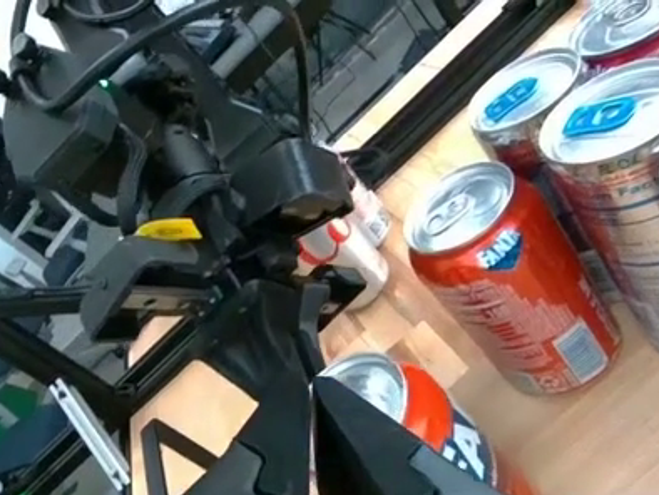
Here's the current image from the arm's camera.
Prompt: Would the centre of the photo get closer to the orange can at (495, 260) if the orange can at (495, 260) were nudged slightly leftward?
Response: yes

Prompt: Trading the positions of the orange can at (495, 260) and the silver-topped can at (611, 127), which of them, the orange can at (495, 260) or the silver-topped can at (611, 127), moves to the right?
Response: the orange can

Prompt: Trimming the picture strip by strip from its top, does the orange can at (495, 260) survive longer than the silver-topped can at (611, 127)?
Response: yes

